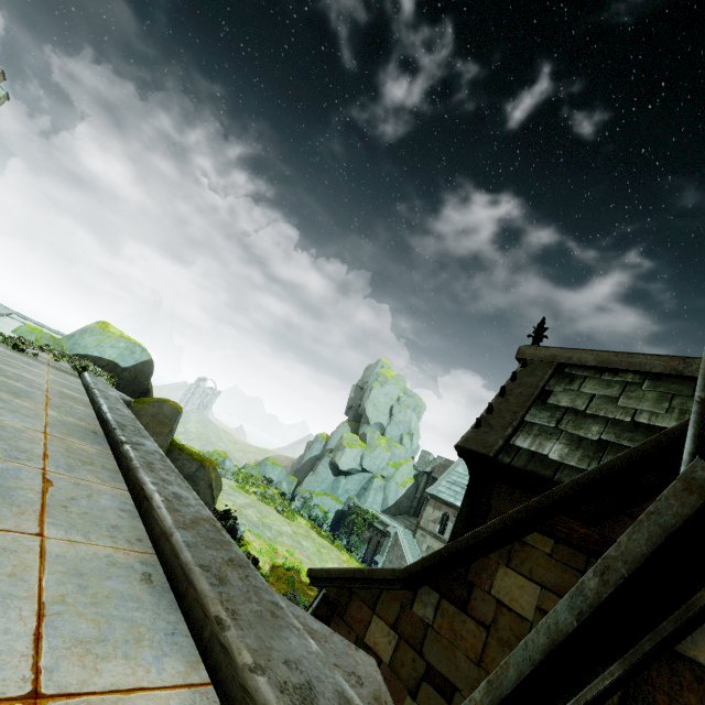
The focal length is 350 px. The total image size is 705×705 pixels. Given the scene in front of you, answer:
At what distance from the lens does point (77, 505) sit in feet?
9.84

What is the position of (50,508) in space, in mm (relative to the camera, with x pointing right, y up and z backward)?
(-2354, -1213, -2744)

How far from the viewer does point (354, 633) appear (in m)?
5.92

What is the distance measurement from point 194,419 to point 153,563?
3168 inches

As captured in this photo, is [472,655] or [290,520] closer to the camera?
[472,655]

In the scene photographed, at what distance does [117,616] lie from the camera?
1993 mm

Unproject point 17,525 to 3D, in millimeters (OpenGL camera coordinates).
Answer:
(-2230, -1154, -2344)

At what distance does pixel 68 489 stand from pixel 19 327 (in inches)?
565

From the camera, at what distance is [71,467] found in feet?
12.1

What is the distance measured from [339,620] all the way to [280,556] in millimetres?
15975

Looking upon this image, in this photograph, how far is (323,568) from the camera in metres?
6.66

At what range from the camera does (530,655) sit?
160cm

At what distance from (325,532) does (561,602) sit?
102 ft

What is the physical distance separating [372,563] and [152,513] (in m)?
31.8

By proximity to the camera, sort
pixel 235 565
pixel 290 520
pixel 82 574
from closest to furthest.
pixel 82 574 < pixel 235 565 < pixel 290 520

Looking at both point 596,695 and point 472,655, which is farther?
point 472,655

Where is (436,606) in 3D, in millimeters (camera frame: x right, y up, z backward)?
(1277, -3846, -5340)

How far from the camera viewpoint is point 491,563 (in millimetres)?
5168

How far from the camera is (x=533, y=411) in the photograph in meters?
7.02

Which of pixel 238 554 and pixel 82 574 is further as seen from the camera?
pixel 238 554

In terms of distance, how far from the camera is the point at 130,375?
48.4ft

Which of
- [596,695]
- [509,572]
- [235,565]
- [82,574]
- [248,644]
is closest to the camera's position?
[596,695]

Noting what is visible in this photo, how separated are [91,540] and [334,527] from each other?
37.4 m
